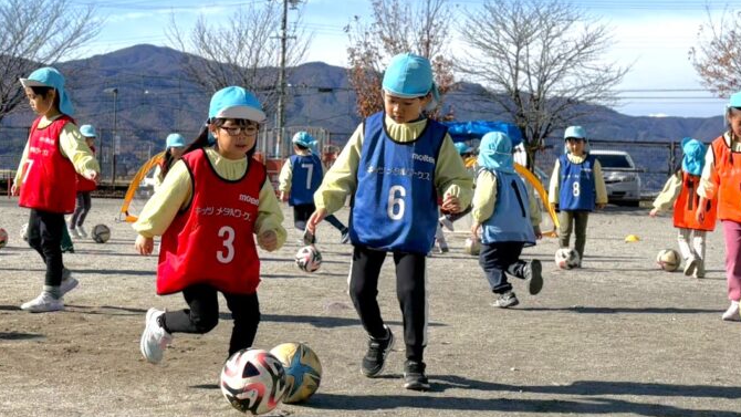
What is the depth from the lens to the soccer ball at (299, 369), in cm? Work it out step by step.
Edges: (291, 342), (305, 402)
Real size across the view ≈ 28.7 cm
Size in pixels = √((305 − 291)² + (402 − 342)²) = 62 px
Focal length ≈ 1150 px
Distance = focal length × real size / size in pixels = 1150 × 28.7 / 62 = 532.3 cm
